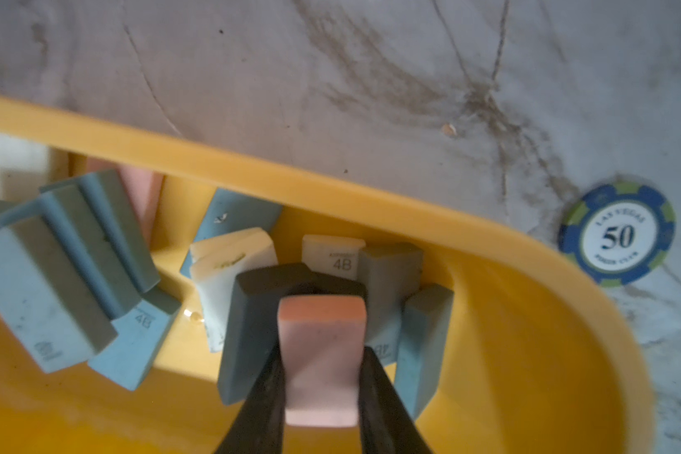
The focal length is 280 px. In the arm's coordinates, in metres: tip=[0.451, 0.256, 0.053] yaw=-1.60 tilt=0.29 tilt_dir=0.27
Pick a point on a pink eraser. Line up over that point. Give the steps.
Pink eraser: pixel (321, 357)
Going straight down, the gripper lands at: (325, 363)
Offset right in the image ≈ 0.000 m
Offset up in the image ≈ 0.010 m
Image right, in the arm's axes = (cos(yaw), sin(yaw)) = (cos(-1.60), sin(-1.60)) = (-0.029, -1.000)
Image up, in the arm's axes = (-sin(yaw), cos(yaw)) = (1.000, -0.029)
Move = offset right · image right + offset up · image up = 0.000 · (-0.029, -1.000) + 0.010 · (1.000, -0.029) = (0.010, 0.000) m
Goal = tip + move = (0.451, 0.256) + (0.010, 0.000) = (0.461, 0.256) m
Length of the move = √(0.010² + 0.000²) = 0.010 m
Already lined up (within 0.02 m)? 0.010 < 0.02, so yes
